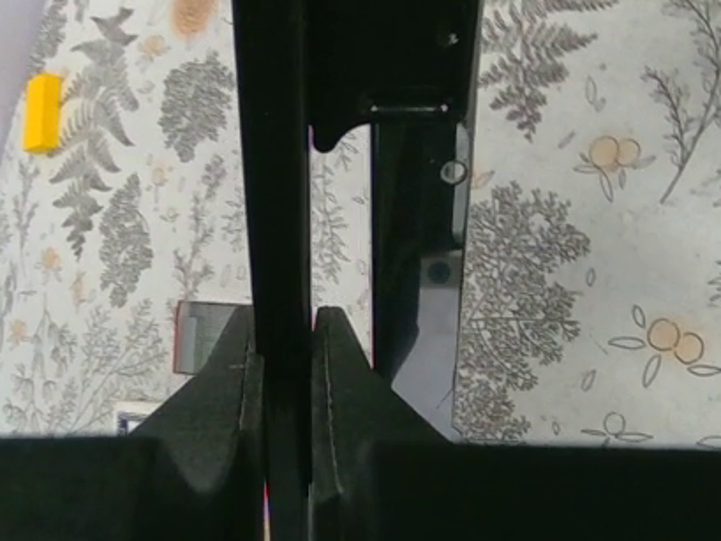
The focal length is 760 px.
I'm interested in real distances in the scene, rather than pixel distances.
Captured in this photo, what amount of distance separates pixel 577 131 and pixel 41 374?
1.191 ft

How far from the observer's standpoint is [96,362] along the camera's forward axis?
430 mm

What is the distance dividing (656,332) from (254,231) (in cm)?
16.9

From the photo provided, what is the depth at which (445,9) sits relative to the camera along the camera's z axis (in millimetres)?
104

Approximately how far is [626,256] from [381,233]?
14.4cm

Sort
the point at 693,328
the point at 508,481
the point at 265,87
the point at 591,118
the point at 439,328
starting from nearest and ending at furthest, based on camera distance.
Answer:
the point at 508,481 < the point at 265,87 < the point at 439,328 < the point at 693,328 < the point at 591,118

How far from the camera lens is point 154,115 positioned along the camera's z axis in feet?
1.360

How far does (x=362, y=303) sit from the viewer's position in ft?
1.017

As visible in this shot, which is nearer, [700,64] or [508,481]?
[508,481]

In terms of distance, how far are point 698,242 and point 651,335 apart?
0.031 m

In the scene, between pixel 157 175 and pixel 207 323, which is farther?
pixel 157 175

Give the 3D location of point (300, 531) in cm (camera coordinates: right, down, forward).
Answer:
(-1.0, 4.3, 12.7)

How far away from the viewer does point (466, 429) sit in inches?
10.84

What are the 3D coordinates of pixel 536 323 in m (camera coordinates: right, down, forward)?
(0.059, 0.017, 0.261)

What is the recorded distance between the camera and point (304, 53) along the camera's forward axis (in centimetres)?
9.7

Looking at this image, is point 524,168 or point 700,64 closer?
point 700,64

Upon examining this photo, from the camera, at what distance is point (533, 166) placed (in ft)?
0.875

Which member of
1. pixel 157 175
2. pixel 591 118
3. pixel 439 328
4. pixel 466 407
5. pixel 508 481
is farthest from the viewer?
pixel 157 175

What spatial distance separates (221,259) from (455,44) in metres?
0.275

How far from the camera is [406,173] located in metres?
0.119

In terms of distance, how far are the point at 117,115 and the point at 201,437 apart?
39.5 cm

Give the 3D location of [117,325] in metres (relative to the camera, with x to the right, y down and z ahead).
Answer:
(-0.137, 0.031, 0.420)

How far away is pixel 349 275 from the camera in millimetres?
315
